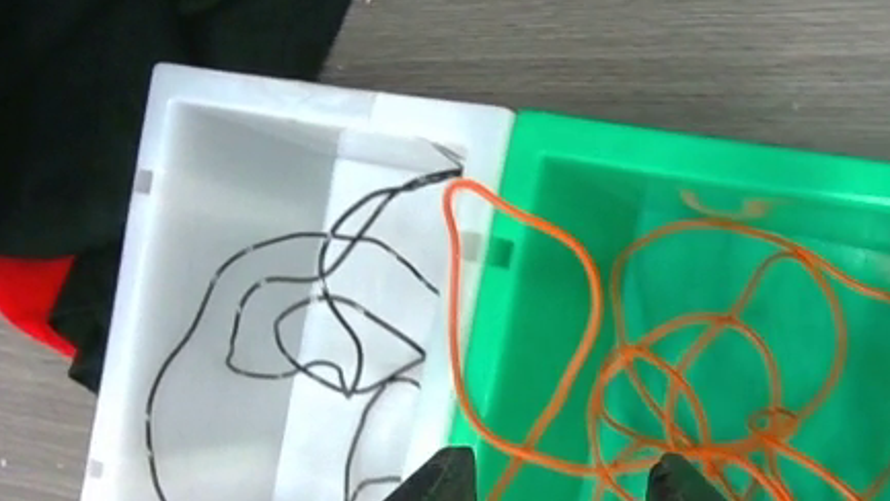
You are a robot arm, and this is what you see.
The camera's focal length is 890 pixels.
[request] The white bin near x=266, y=424 on the left side of the tool? True or false?
[reply] true
[request] Suppose you drive the end effector forward by 0.06 metres. Would you still come up short of the white bin near x=266, y=424? True or false?
[reply] true
